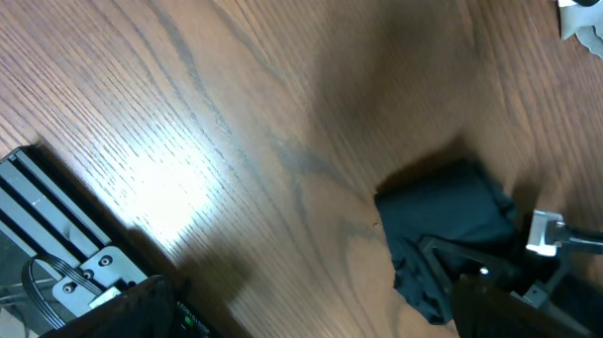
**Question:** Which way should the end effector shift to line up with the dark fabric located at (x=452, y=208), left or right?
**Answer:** right

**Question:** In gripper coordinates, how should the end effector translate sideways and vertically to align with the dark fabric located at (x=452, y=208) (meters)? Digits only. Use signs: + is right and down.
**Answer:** (0.136, 0.091)

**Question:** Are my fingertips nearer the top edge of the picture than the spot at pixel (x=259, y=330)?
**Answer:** yes

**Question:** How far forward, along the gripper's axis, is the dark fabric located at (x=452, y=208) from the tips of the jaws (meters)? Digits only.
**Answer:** 0.197

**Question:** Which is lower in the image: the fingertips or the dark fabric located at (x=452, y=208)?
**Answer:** the fingertips

